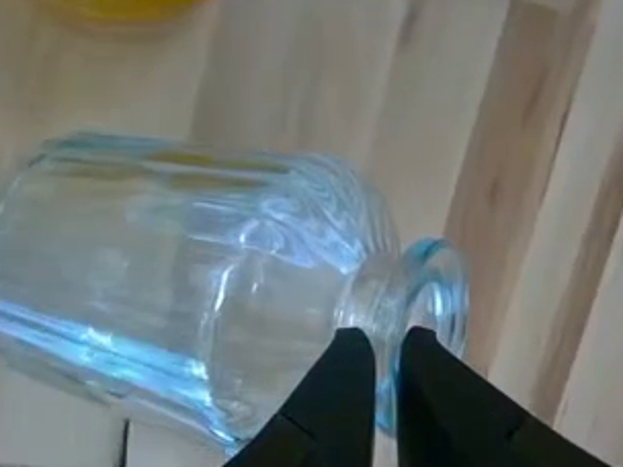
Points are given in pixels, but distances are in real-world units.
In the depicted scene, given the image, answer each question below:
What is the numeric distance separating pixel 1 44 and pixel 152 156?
62 mm

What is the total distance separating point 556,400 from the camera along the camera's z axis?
1.052 feet

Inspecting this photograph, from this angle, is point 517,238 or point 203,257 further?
point 517,238

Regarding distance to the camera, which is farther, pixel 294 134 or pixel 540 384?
pixel 540 384

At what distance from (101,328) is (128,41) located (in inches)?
3.51

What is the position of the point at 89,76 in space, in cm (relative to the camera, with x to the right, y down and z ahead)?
(-6.8, -4.8, 20.5)

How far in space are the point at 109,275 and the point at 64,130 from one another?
0.058m

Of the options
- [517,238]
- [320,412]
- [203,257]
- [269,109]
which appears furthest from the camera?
[517,238]

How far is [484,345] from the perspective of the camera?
12.04 inches

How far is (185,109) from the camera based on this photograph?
0.701 ft

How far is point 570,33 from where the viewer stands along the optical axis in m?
0.286

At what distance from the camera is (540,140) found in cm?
29.3

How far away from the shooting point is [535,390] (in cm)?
31.7

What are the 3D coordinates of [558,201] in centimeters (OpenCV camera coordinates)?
(11.3, -1.4, 30.0)

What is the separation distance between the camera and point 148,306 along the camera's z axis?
0.171m

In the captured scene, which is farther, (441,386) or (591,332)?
(591,332)

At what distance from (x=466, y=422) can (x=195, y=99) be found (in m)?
0.165

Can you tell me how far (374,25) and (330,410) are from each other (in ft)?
0.720

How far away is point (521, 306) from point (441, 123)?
0.095m

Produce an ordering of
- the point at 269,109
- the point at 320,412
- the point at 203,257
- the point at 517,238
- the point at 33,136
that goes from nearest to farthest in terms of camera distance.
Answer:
1. the point at 320,412
2. the point at 203,257
3. the point at 33,136
4. the point at 269,109
5. the point at 517,238

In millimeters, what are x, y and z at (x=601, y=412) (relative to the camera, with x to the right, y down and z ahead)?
(146, 91, 328)

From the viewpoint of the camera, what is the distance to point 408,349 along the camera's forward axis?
0.309ft

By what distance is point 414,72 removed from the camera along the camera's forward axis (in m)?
0.274
